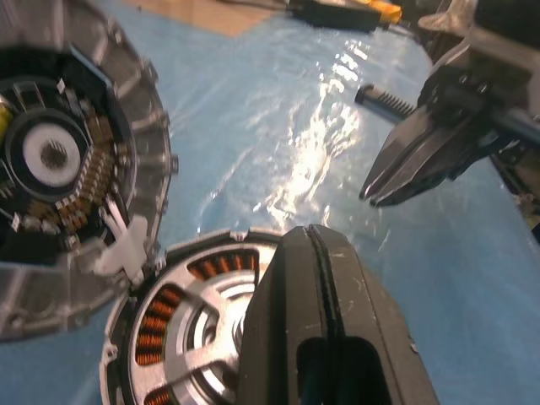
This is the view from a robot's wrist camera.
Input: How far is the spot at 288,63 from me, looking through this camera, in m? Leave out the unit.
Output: 0.456
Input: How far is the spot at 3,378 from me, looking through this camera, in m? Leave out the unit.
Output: 0.110
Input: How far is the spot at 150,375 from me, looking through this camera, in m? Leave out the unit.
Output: 0.098
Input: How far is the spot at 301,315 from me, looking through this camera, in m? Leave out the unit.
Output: 0.063
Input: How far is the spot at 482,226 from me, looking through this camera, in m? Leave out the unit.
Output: 0.247
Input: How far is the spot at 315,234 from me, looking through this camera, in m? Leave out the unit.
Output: 0.086
